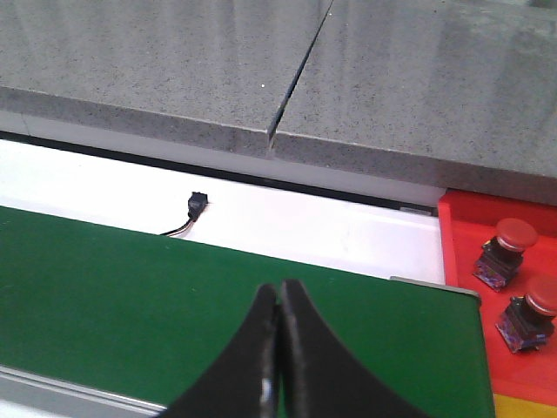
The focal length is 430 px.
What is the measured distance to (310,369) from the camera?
0.072 meters

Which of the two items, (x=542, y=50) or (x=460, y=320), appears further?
(x=542, y=50)

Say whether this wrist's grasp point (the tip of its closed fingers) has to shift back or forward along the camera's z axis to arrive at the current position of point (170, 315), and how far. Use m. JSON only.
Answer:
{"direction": "forward", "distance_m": 0.232}

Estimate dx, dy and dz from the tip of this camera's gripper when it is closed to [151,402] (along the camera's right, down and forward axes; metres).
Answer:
(-0.088, 0.109, 0.182)

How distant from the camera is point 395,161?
0.498m

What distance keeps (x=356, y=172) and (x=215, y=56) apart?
0.295 meters

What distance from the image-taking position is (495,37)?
0.759 meters

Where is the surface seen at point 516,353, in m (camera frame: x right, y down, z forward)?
(0.227, 0.146, 0.408)

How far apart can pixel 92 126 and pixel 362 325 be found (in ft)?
1.406

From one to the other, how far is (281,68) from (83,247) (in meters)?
0.383

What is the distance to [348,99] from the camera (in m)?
0.572

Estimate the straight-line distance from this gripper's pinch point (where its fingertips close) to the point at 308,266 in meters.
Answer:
0.276

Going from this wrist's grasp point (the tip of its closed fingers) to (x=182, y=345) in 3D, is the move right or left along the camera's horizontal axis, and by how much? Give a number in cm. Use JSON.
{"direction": "left", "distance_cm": 7.4}

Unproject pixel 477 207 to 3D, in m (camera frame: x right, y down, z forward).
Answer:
(0.243, 0.010, 0.519)

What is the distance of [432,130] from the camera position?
0.524 m

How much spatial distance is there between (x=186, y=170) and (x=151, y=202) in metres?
0.076

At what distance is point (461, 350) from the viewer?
33.9 centimetres

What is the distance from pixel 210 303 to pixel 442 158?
0.303 meters

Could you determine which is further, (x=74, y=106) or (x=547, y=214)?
(x=74, y=106)

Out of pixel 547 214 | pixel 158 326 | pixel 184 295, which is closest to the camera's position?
pixel 158 326

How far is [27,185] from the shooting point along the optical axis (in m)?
0.563

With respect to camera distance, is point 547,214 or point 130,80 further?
point 130,80

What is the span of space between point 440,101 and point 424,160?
13.7cm

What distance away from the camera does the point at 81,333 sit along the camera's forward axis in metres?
0.334

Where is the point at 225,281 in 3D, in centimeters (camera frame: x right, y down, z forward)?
(-4.4, 7.2, 37.5)

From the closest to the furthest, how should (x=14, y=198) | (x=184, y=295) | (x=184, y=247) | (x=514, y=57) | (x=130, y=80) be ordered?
(x=184, y=295), (x=184, y=247), (x=14, y=198), (x=130, y=80), (x=514, y=57)

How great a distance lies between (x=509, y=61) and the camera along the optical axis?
689mm
